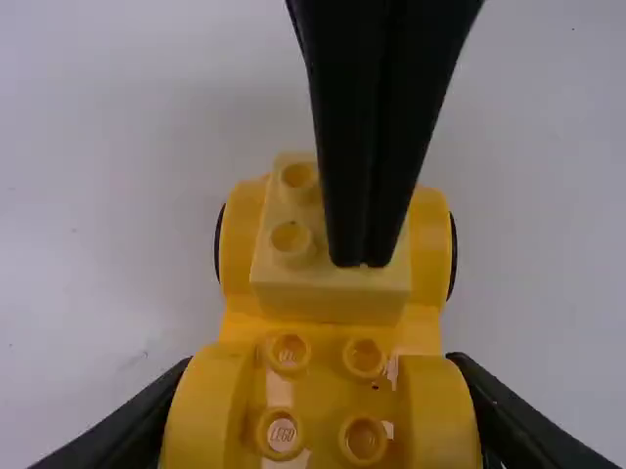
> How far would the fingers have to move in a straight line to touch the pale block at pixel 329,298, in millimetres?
27 mm
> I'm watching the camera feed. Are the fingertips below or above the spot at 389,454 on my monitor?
above
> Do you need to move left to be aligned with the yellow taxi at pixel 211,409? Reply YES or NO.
YES
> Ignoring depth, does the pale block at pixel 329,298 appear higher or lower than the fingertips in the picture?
higher
